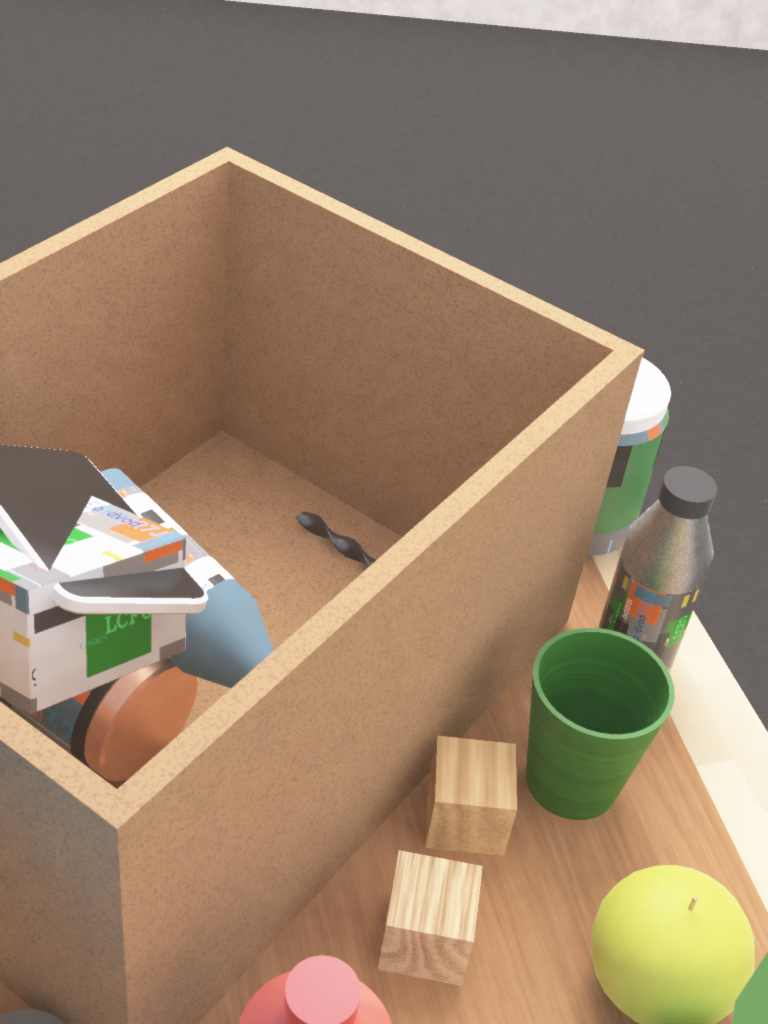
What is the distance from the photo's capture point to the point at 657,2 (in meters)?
3.438

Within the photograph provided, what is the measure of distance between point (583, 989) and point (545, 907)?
4.9 centimetres

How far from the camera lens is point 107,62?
10.233ft

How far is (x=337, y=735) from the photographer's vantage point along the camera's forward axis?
645 mm

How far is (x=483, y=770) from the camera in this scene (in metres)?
0.754

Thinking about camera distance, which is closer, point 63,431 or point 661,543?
point 661,543

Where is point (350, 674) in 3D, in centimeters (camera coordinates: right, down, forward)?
(-1.5, 7.3, 62.1)

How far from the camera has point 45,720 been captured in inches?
29.08

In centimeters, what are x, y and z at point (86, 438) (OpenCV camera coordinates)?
(-18.7, -4.6, 87.1)

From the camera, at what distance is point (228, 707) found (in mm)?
547

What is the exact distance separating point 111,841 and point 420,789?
31.1 centimetres

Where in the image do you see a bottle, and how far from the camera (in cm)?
[664, 565], 78.6 cm

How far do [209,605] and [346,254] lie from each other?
244 mm

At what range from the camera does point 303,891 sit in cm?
71.7

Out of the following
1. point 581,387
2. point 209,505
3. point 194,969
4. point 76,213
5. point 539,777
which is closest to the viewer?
point 194,969

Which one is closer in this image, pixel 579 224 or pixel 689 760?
pixel 689 760

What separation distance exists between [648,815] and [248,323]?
0.405m

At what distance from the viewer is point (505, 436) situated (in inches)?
32.73
